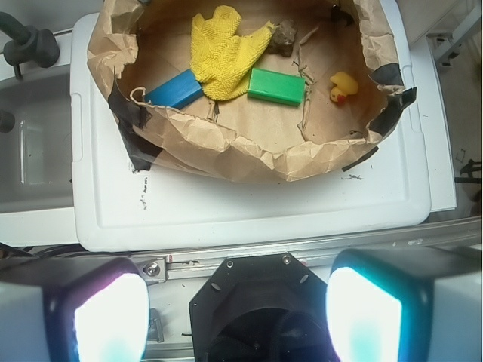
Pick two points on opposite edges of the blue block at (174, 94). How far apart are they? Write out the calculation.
True span ≈ 3.3 cm
Endpoints: (166, 82), (182, 107)
Span in the image = √((182 - 166)² + (107 - 82)²) = 30 px
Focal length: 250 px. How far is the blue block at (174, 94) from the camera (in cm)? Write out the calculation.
Depth = focal length × true span / span in the image = 250 × 3.3 / 30 = 27.5 cm
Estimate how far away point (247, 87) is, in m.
0.281
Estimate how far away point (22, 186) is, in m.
0.296
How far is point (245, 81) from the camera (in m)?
0.279
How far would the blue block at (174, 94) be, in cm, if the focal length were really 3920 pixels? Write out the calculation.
Depth = focal length × true span / span in the image = 3920 × 3.3 / 30 = 431.2 cm
